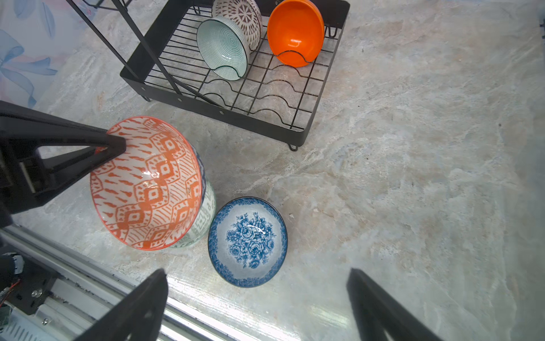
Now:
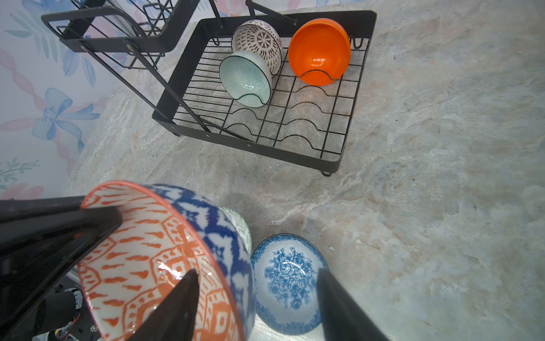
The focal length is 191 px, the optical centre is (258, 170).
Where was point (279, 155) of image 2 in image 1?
[251, 125]
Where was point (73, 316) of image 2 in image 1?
[11, 281]
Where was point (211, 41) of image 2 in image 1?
[192, 8]
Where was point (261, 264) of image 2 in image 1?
[224, 227]
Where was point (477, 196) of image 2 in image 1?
[414, 175]
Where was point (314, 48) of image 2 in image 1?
[292, 28]
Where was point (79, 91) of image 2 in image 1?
[34, 40]
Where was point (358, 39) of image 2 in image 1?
[332, 29]
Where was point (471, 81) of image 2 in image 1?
[420, 79]
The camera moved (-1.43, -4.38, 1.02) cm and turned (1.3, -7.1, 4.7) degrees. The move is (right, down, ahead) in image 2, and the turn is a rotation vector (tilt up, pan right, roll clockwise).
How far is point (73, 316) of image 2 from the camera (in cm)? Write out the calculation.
Match in image 1: (11, 281)
Lens distortion: small, but non-square pixels can throw off triangulation
Depth ≈ 39.5 cm
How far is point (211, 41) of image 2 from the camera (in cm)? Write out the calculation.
Match in image 1: (192, 8)
Lens distortion: small, but non-square pixels can throw off triangulation
Depth ≈ 53.1 cm
